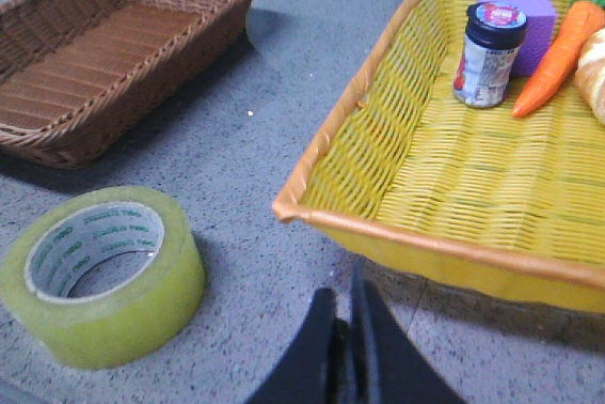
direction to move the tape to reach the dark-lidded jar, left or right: right
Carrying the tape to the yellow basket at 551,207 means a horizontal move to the right in the frame.
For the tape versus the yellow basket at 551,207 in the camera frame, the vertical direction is down.
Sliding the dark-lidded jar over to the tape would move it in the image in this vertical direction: down.
